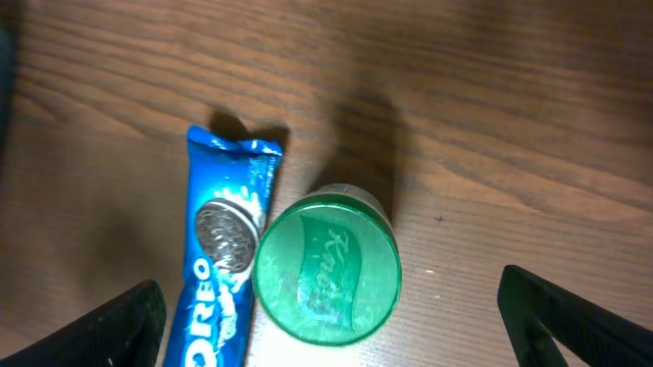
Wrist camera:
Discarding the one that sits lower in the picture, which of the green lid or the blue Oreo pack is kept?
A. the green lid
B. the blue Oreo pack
B
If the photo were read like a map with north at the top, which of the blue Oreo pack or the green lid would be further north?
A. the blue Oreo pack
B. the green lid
A
